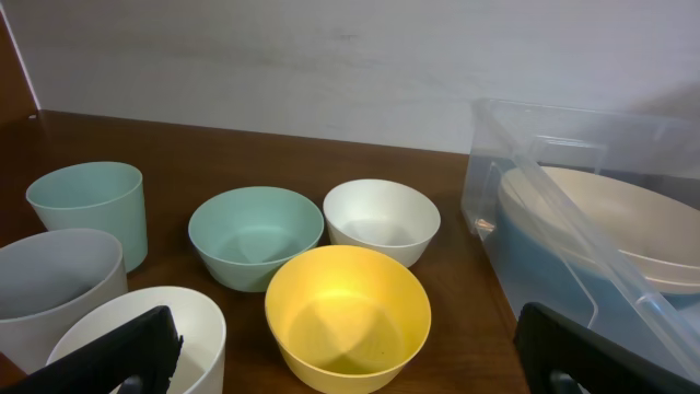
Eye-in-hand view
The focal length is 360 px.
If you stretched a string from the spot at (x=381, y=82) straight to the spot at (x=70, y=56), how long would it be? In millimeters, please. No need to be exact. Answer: Roughly 503 mm.
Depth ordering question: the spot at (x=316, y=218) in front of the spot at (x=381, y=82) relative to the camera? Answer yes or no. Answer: Yes.
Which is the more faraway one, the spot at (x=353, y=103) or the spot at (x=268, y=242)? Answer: The spot at (x=353, y=103).
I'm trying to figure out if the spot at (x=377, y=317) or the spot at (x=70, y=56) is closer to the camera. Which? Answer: The spot at (x=377, y=317).
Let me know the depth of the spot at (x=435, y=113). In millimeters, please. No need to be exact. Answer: Roughly 591 mm.
